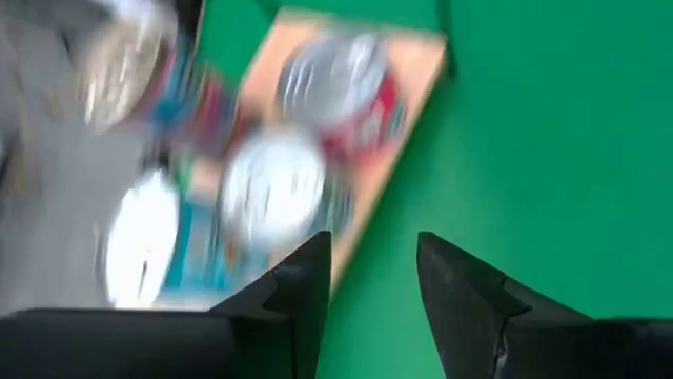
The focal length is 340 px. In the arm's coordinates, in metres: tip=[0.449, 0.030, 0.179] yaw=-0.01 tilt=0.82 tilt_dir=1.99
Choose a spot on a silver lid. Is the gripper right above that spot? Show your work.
Silver lid: pixel (271, 188)
Going straight down, the gripper lands at: (450, 296)
Error right in the image ≈ -0.095 m
Error up in the image ≈ 0.066 m
Image right, in the arm's axes = (cos(yaw), sin(yaw)) = (cos(-0.01), sin(-0.01)) = (1.000, -0.010)
Image up, in the arm's axes = (-sin(yaw), cos(yaw)) = (0.010, 1.000)
Move = error right * image right + error up * image up = -0.095 * (1.000, -0.010) + 0.066 * (0.010, 1.000) = (-0.094, 0.067) m
New position = tip + move = (0.449, 0.030) + (-0.094, 0.067) = (0.355, 0.097) m
Length of the move = sqrt((-0.094)^2 + 0.067^2) = 0.115 m
Lined up (within 0.02 m)? 0.115 >= 0.02, so no
